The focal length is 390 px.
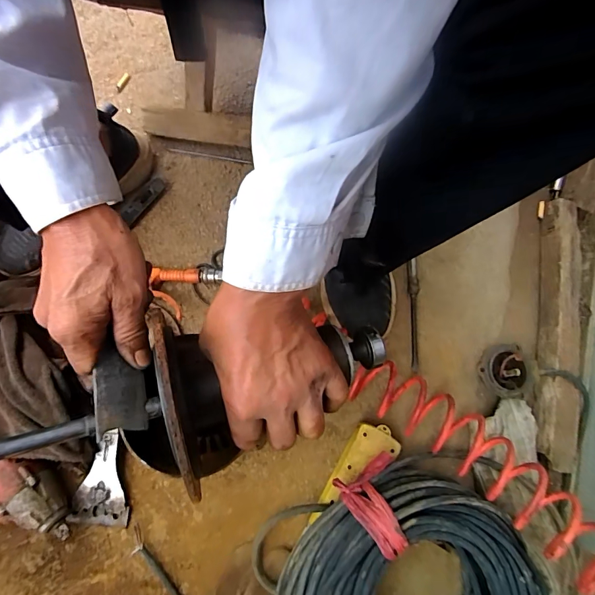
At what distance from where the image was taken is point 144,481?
485 mm

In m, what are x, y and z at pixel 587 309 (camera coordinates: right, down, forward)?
(0.430, 0.018, 0.573)

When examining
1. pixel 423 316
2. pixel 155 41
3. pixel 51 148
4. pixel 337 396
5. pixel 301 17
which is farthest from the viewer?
pixel 155 41

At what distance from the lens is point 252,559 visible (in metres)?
0.454

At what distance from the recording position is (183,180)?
0.599 metres

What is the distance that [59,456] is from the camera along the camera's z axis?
43.9 cm

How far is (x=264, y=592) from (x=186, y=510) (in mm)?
131

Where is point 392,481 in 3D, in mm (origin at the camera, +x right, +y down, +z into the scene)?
(110, 214, 449)

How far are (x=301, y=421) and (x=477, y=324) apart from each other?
0.368 metres

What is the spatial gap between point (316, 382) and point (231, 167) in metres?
0.433

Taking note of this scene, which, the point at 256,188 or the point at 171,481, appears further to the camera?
the point at 171,481

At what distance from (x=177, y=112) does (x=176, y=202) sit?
0.464 feet

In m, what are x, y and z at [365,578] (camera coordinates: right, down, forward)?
(0.067, 0.278, 0.382)

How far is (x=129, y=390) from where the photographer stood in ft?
0.940

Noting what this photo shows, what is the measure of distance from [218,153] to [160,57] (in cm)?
21.2

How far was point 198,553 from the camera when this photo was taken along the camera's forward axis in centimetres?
46.9

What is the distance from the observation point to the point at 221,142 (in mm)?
597

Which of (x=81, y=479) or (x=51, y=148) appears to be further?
(x=81, y=479)

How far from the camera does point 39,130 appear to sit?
9.33 inches

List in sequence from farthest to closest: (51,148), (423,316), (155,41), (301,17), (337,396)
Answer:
1. (155,41)
2. (423,316)
3. (337,396)
4. (51,148)
5. (301,17)

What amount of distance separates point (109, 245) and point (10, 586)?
1.523ft

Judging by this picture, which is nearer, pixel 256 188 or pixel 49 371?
pixel 256 188

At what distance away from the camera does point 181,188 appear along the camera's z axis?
1.949ft
